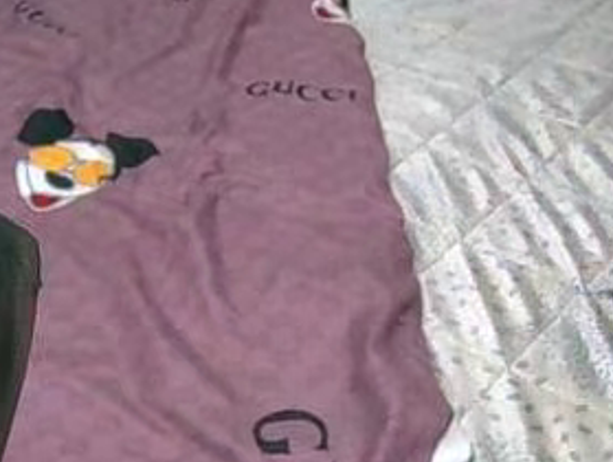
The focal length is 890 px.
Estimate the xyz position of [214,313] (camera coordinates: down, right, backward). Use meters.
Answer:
(0.054, -0.061, -0.591)

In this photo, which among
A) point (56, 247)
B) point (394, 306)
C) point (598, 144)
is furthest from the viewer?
point (598, 144)

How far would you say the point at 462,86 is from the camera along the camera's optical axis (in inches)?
33.12

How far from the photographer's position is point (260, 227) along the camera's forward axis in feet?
2.152

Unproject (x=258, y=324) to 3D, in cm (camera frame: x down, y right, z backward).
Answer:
(6.1, -3.2, -58.2)

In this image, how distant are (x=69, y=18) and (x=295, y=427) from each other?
22.75 inches

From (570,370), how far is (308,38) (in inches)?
17.21

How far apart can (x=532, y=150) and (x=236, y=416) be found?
37.3 cm

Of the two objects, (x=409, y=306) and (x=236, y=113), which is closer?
(x=409, y=306)

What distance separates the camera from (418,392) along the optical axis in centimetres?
52.7

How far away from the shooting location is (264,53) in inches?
33.61

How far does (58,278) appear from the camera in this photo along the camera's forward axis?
2.049ft

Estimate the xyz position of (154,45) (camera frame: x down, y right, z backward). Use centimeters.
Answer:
(-18.5, -15.1, -87.9)

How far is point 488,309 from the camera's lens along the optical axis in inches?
24.29

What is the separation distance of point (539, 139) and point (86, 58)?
0.433 meters

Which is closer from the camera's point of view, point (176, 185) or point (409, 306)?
point (409, 306)

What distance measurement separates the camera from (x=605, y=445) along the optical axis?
0.529 metres

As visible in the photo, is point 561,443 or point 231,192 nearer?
point 561,443

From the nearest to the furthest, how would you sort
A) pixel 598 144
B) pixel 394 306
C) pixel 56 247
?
pixel 394 306 < pixel 56 247 < pixel 598 144

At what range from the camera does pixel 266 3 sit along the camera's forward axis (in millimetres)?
928

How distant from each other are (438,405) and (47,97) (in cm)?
48.7

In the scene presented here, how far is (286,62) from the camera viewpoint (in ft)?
2.761

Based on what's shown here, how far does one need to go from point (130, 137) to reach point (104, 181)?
6.1cm
